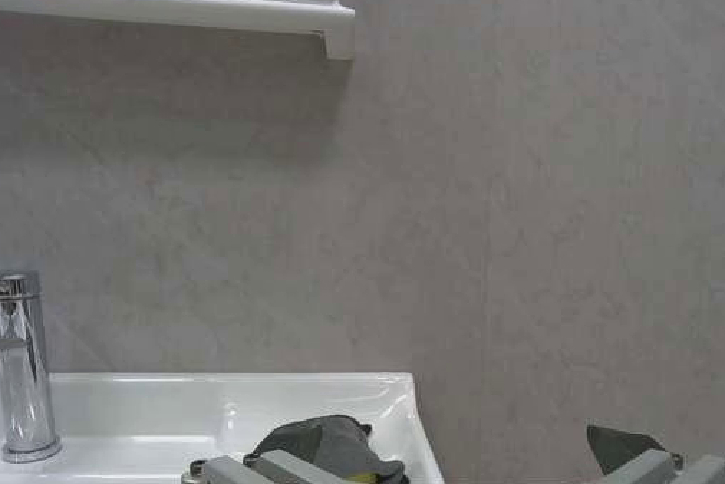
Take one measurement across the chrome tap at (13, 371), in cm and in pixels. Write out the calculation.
Real size: about 19.3 cm
Endpoints: (0, 273), (25, 461)
Size in pixels = sqrt((25 - 0)^2 + (461 - 273)^2) = 190 px
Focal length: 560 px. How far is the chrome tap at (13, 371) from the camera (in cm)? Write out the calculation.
Distance = focal length * real size / size in pixels = 560 * 19.3 / 190 = 56.9 cm
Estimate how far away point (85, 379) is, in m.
0.628
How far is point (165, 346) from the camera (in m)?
0.655
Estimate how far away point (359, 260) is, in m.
0.673
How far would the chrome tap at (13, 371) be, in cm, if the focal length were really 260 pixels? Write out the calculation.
Distance = focal length * real size / size in pixels = 260 * 19.3 / 190 = 26.4 cm
